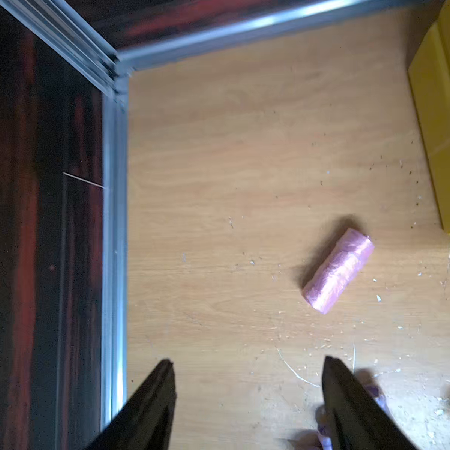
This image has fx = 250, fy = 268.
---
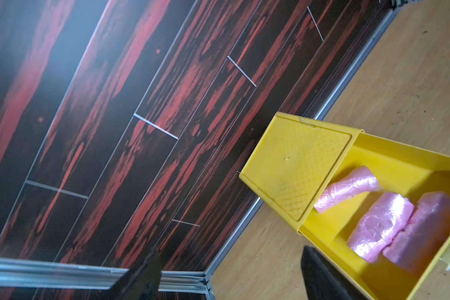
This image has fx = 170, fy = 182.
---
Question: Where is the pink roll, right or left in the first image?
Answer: right

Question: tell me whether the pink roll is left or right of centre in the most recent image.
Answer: right

